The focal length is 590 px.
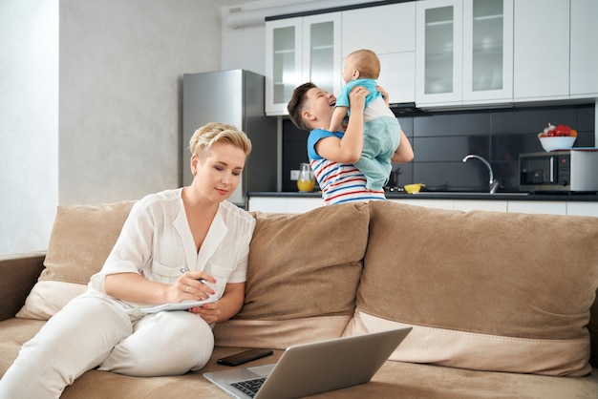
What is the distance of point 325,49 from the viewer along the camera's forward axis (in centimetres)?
480

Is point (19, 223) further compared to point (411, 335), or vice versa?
point (19, 223)

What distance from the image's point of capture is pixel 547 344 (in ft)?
5.18

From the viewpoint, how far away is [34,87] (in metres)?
4.00

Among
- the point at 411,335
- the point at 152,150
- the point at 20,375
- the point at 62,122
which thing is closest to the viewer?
the point at 20,375

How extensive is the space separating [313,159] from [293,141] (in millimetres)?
3095

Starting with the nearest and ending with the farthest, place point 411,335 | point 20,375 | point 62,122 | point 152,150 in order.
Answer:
point 20,375
point 411,335
point 62,122
point 152,150

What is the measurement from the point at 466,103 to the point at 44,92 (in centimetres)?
297

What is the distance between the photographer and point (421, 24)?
4.41 meters

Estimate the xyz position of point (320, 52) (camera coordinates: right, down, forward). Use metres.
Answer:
(0.18, -1.21, 4.82)

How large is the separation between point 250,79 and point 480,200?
2.12 m

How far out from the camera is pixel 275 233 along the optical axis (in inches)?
77.9

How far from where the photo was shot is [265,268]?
1928mm

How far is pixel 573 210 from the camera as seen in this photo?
3.60 m

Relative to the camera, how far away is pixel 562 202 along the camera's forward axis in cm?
363

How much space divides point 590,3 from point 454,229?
298 centimetres

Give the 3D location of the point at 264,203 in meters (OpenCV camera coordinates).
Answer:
(-0.28, 0.03, 4.68)

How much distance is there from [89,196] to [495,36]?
10.2 feet

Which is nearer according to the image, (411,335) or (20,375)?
(20,375)

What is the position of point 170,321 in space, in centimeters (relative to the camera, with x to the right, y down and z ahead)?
(-36, 34, 162)

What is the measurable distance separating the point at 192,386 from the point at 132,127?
334 centimetres

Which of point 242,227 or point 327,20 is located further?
point 327,20

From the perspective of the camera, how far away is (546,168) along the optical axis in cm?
380
